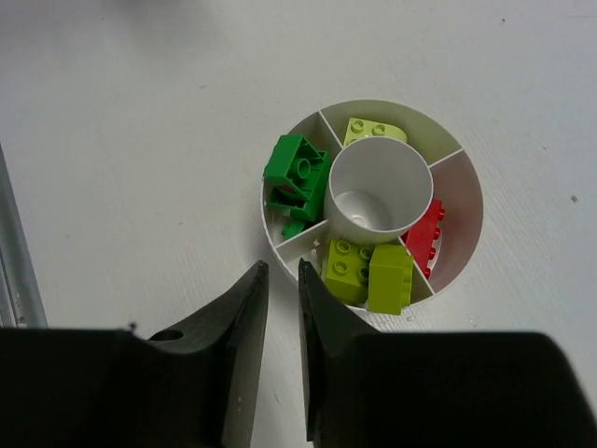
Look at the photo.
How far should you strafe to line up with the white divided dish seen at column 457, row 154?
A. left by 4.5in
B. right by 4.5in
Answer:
B
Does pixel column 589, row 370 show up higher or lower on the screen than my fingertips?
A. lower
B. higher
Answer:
A
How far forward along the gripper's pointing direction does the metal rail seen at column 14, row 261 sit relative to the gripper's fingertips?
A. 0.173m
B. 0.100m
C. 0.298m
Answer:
B
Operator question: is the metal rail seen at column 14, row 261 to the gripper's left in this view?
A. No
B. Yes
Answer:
B
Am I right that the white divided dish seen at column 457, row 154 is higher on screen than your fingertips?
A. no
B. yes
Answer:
B
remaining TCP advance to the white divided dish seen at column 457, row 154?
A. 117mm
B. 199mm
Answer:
A
